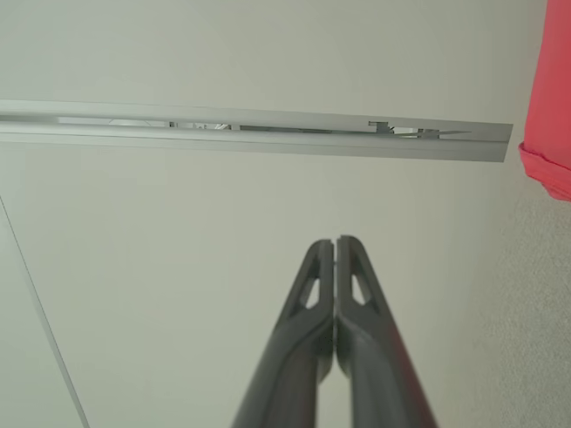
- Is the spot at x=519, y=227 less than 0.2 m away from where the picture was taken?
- no
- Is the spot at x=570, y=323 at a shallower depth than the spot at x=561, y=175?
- no
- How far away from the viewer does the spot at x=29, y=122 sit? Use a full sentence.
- The distance between the lens and the spot at x=29, y=122 is 0.556 m.
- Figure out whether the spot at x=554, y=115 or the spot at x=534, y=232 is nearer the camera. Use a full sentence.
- Between the spot at x=534, y=232 and the spot at x=554, y=115, the one that comes first in depth is the spot at x=554, y=115.
